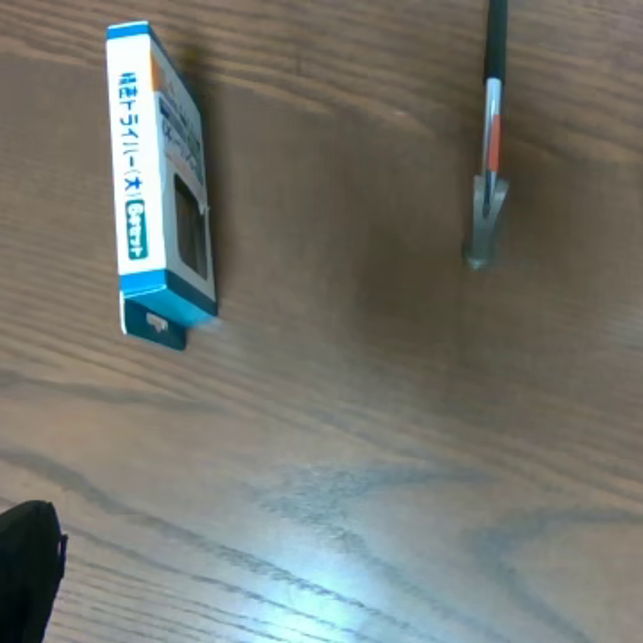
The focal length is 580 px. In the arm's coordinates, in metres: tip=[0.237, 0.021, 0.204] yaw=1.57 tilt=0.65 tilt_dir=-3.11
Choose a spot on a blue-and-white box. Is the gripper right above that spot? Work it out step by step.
Blue-and-white box: at (167, 286)
Spot straight below the gripper: (380, 464)
Gap right in the image ≈ -0.092 m
Gap up in the image ≈ 0.077 m
Image right, in the arm's axes = (cos(yaw), sin(yaw)) = (cos(1.57), sin(1.57)) = (0.001, 1.000)
Image up, in the arm's axes = (-sin(yaw), cos(yaw)) = (-1.000, 0.001)
Move = gap right × image right + gap up × image up = -0.092 × (0.001, 1.000) + 0.077 × (-1.000, 0.001) = (-0.077, -0.092) m
Target = tip + move = (0.237, 0.021) + (-0.077, -0.092) = (0.160, -0.071) m
Length of the move = √((-0.077)² + (-0.092)²) = 0.120 m
Lined up (within 0.02 m)? 0.120 ≥ 0.02, so no
